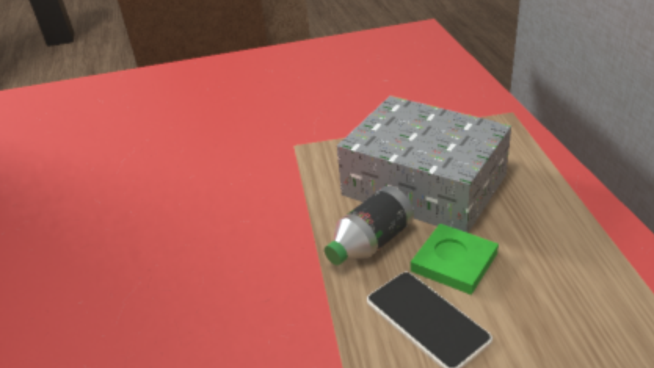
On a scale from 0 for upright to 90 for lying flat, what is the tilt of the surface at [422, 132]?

Around 90°

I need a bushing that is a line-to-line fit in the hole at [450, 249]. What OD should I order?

Around 1.7in

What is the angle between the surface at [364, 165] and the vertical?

Around 0°

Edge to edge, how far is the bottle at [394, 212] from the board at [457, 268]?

Around 1.3in

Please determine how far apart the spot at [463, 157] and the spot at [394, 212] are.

Around 4.9in

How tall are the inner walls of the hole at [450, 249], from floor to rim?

Around 0.2in

